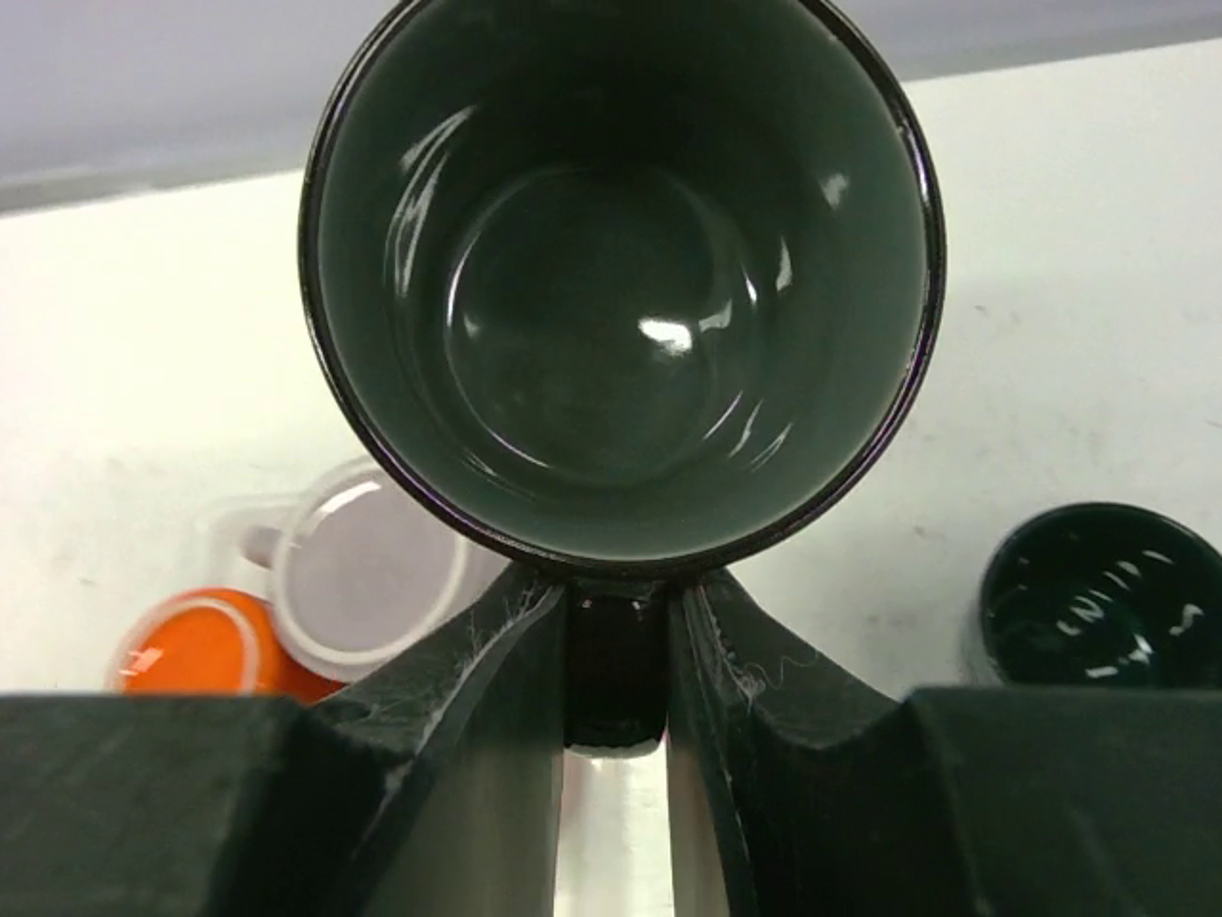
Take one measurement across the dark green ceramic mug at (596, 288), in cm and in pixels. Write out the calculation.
True size ≈ 8.7 cm
Opposite edges: (304, 288), (942, 288)
Size in the image = 942 - 304 = 638 px
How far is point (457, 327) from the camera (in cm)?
14.4
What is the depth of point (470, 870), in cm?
6.6
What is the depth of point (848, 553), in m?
0.398
